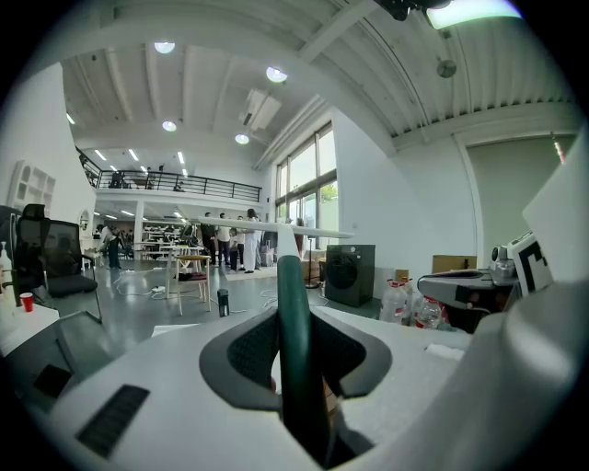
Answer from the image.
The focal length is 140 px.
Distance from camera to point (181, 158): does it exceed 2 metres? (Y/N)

Y

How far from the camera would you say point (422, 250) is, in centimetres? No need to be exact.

152 centimetres

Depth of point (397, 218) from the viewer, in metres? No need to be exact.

1.83 metres

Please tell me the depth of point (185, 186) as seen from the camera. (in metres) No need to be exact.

4.53 metres

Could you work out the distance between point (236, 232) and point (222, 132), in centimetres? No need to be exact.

453 centimetres

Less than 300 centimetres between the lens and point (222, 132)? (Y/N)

N

